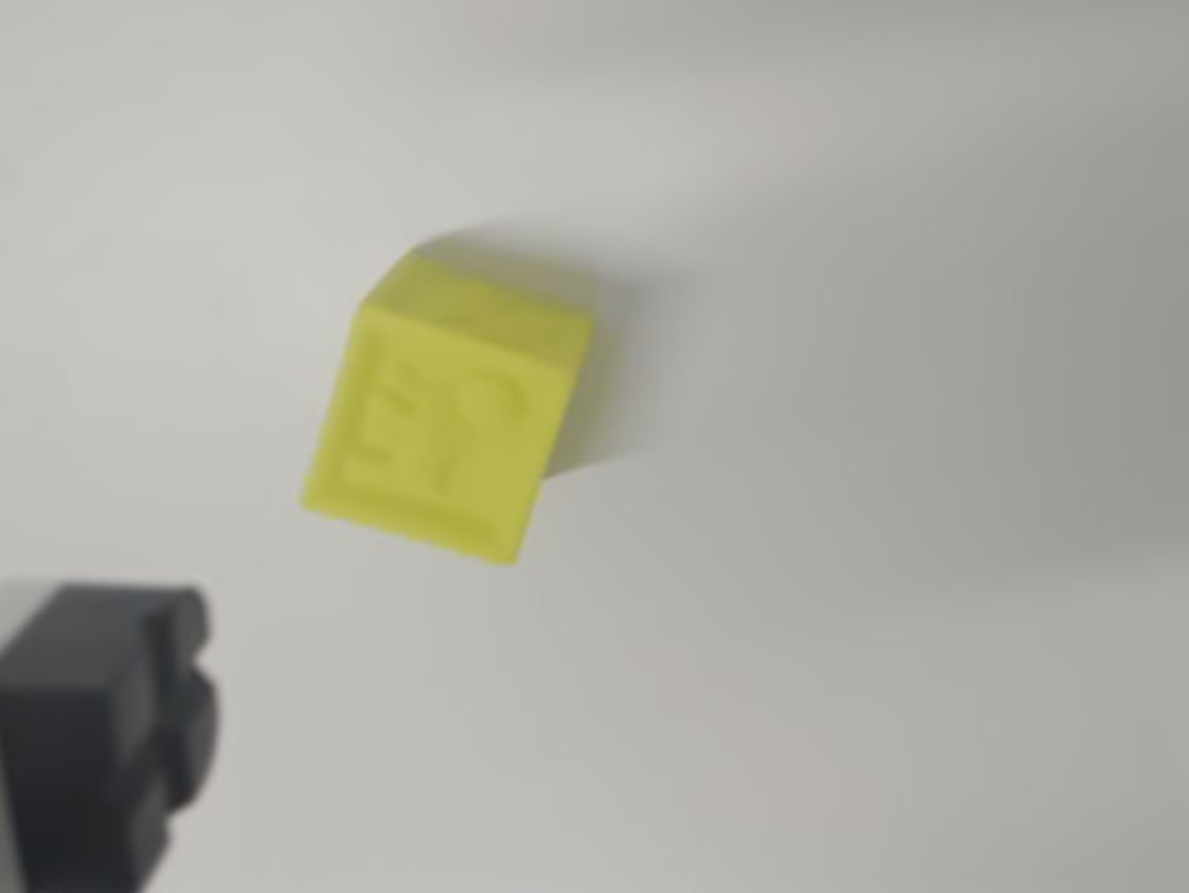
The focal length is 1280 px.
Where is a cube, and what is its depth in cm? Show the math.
Position in the image: (461, 368)
Edges: (404, 534), (488, 282)
Size in pixels = √((488 - 404)² + (534 - 282)²) = 266 px
True size ≈ 7.0 cm
Distance from the camera = focal length · true size / size in pixels = 1280 · 7.0 / 266 = 33.7 cm
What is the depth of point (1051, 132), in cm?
34.5
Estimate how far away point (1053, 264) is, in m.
0.35
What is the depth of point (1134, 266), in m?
0.35
